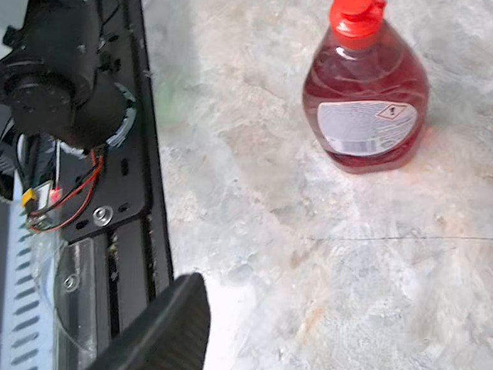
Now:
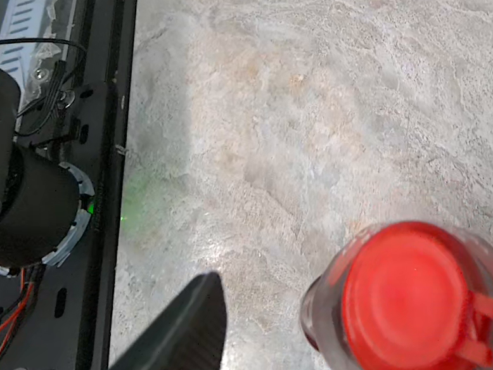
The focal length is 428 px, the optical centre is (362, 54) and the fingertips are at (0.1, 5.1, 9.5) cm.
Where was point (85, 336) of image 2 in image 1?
[146, 184]
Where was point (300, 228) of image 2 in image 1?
[287, 105]
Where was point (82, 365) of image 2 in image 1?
[148, 202]
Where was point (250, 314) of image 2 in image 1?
[260, 158]
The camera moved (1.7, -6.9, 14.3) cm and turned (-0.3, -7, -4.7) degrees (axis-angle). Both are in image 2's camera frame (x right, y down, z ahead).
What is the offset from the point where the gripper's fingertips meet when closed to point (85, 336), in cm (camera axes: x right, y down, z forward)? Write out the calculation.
Match in image 1: (146, 184)
Lens distortion: small
With the camera's turn undone = (146, 184) rotated by (0.3, 7, 4.7) degrees = (199, 160)
Shift in y = 160 − 336 = -176 px
Pixels from centre = 160 − 54 = 106 px
Depth = (focal length × move down − pixels from centre × move ahead) ÷ shift = (428 × (-6.9) − 106 × 14.3) ÷ (-176) = (-2953.2 − 1515.8) ÷ (-176) = -4469 ÷ (-176) = 25.4 cm
Right of the camera ≈ -16.6 cm
Down from the camera ≈ 15.6 cm
From the fingertips = (right, down, depth) − fingertips = (-16.6, 15.6, 25.4) − (0.1, 5.1, 9.5) = (-16.7, 10.5, 15.9) cm
Would closing now pinch that exact spot? no
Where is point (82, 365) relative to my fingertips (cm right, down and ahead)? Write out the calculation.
Match in image 1: (148, 202)
Lens distortion: small
With the camera's turn undone = (148, 202) rotated by (0.3, 7, 4.7) degrees = (200, 177)
Shift in y = 177 − 365 = -188 px
Pixels from centre = 177 − 54 = 123 px
Depth = (focal length × move down − pixels from centre × move ahead) ÷ shift = (428 × (-6.9) − 123 × 14.3) ÷ (-188) = (-2953.2 − 1758.9) ÷ (-188) = -4712.1 ÷ (-188) = 25.1 cm
Right of the camera ≈ -16.5 cm
Down from the camera ≈ 17.1 cm
From the fingertips = (right, down, depth) − fingertips = (-16.5, 17.1, 25.1) − (0.1, 5.1, 9.5) = (-16.6, 12.0, 15.6) cm
Would closing now pinch that exact spot? no
